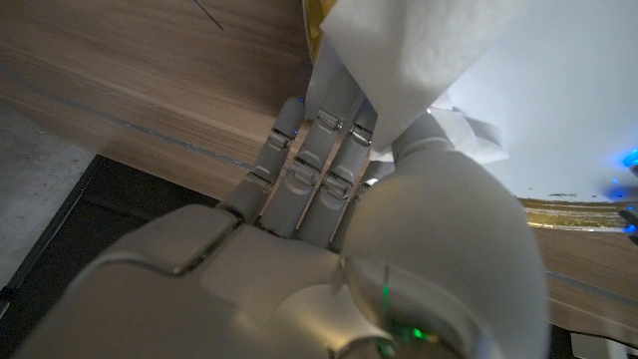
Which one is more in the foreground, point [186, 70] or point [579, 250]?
I'd say point [186, 70].

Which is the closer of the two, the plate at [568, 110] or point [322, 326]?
I'd say point [322, 326].

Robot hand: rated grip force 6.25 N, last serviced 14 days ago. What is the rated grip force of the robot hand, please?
6.25 N

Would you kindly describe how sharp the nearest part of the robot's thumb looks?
It looks soft and slightly blurred.

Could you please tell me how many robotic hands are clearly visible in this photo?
There is one robotic hand clearly visible.

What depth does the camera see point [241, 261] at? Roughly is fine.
About 6 cm from the camera.

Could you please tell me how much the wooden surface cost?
Sorry, the photo can't show its price.

